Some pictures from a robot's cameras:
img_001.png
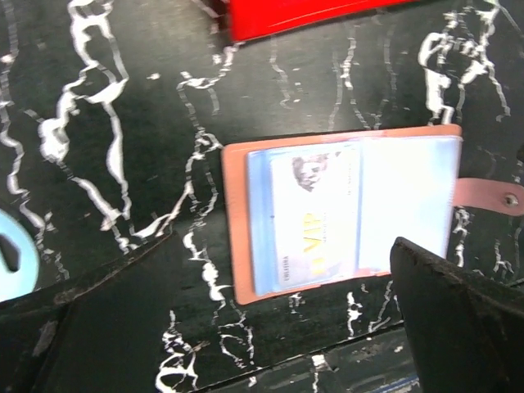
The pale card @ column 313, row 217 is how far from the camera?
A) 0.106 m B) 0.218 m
B)
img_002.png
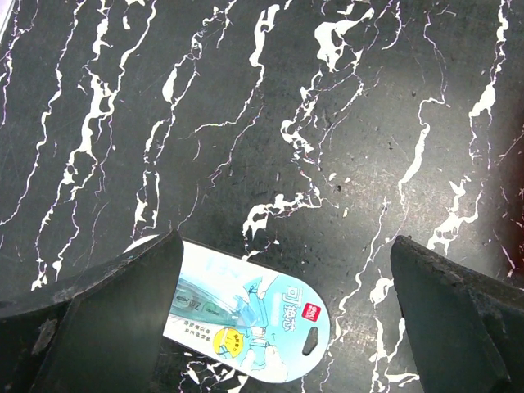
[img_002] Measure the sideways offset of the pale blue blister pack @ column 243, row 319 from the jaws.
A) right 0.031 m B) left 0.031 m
B)
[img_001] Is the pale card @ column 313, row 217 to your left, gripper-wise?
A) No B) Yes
A)
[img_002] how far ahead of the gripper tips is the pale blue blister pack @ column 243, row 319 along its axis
0.016 m
